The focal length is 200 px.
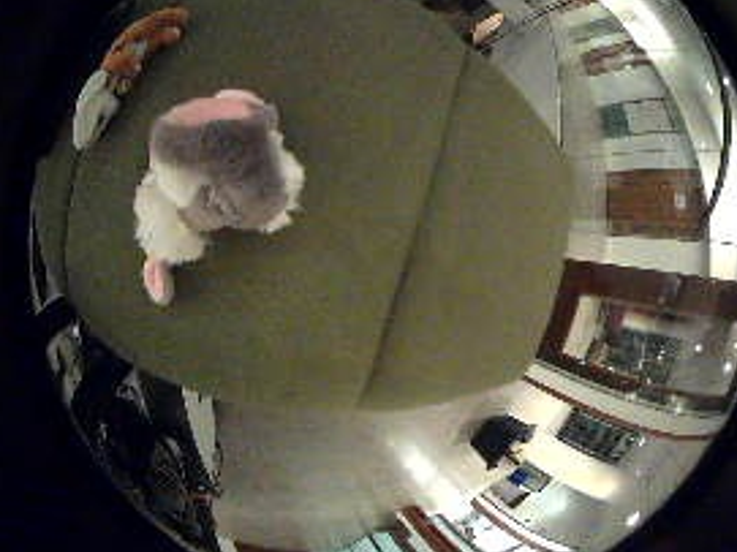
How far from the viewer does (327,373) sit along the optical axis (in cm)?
26.2

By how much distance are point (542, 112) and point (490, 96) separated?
2452mm

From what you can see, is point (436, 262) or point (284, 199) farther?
point (436, 262)

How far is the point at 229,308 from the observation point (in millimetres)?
204

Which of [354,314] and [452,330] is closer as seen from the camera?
[354,314]

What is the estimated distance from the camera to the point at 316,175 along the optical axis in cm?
20.1

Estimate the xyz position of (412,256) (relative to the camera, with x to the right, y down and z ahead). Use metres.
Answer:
(0.056, -0.024, 0.262)

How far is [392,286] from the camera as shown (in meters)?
0.263

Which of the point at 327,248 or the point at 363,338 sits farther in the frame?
the point at 363,338

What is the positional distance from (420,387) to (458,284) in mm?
189

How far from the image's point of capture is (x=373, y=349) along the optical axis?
0.905ft

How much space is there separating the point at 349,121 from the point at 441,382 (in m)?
0.432

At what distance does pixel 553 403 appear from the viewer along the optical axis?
166.7 cm

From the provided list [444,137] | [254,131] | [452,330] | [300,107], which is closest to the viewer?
[254,131]

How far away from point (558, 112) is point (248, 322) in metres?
2.848

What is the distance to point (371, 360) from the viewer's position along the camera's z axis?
279 millimetres

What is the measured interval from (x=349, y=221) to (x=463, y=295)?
0.704 ft

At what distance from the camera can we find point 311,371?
0.829 ft

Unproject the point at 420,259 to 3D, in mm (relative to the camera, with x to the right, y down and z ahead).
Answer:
(68, -21, 265)

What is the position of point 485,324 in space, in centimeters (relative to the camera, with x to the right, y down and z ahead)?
(21.7, 10.0, 34.8)

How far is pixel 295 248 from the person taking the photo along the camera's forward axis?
213mm

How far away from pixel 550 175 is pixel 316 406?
0.697 meters

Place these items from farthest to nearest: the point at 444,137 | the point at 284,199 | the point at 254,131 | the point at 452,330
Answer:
the point at 452,330 > the point at 444,137 > the point at 284,199 > the point at 254,131
